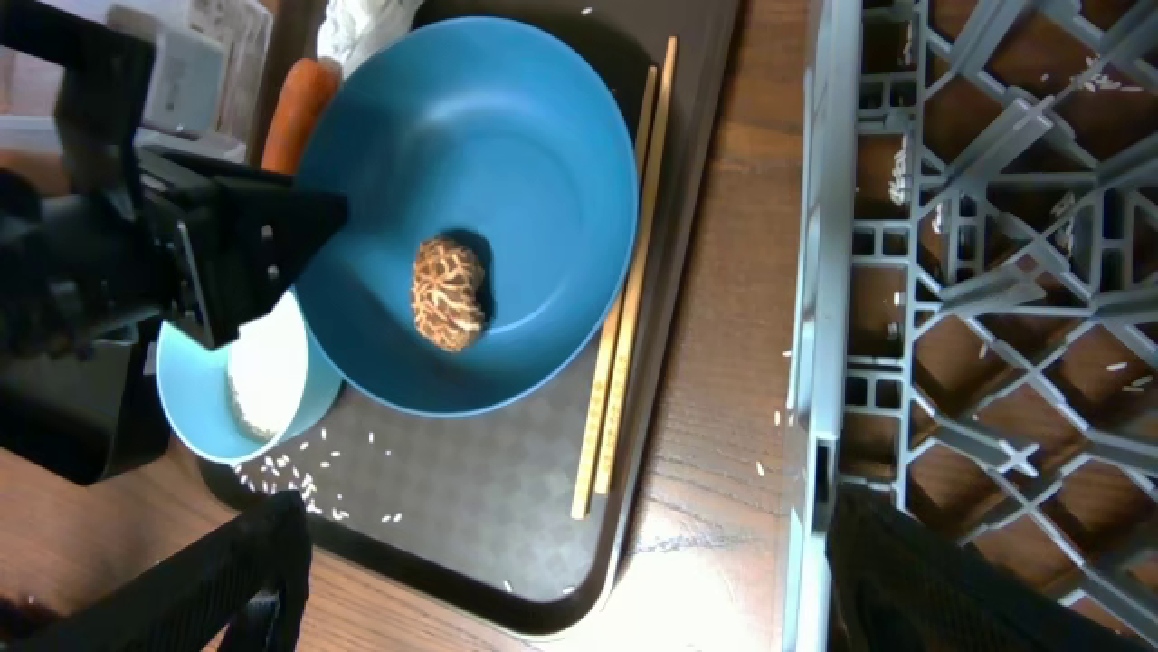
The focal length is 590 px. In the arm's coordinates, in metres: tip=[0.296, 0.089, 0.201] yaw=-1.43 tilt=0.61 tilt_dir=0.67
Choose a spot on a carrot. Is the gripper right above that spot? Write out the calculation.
Carrot: pixel (315, 78)
Spot straight below the gripper: (715, 427)
Offset right in the image ≈ -0.235 m
Offset up in the image ≈ 0.207 m
Image right, in the arm's axes = (cos(yaw), sin(yaw)) = (cos(-1.43), sin(-1.43)) = (0.140, -0.990)
Image up, in the arm's axes = (-sin(yaw), cos(yaw)) = (0.990, 0.140)
Move = offset right · image right + offset up · image up = -0.235 · (0.140, -0.990) + 0.207 · (0.990, 0.140) = (0.172, 0.262) m
Goal = tip + move = (0.296, 0.089) + (0.172, 0.262) = (0.468, 0.351) m
Length of the move = √(0.172² + 0.262²) = 0.313 m
Lined up (within 0.02 m)? 0.313 ≥ 0.02, so no
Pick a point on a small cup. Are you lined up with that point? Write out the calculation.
Small cup: pixel (190, 364)
Spot straight below the gripper: (715, 427)
Offset right in the image ≈ -0.321 m
Offset up in the image ≈ 0.030 m
Image right, in the arm's axes = (cos(yaw), sin(yaw)) = (cos(-1.43), sin(-1.43)) = (0.140, -0.990)
Image up, in the arm's axes = (-sin(yaw), cos(yaw)) = (0.990, 0.140)
Move = offset right · image right + offset up · image up = -0.321 · (0.140, -0.990) + 0.030 · (0.990, 0.140) = (-0.015, 0.322) m
Goal = tip + move = (0.296, 0.089) + (-0.015, 0.322) = (0.281, 0.411) m
Length of the move = √((-0.015)² + 0.322²) = 0.322 m
Lined up (within 0.02 m)? 0.322 ≥ 0.02, so no
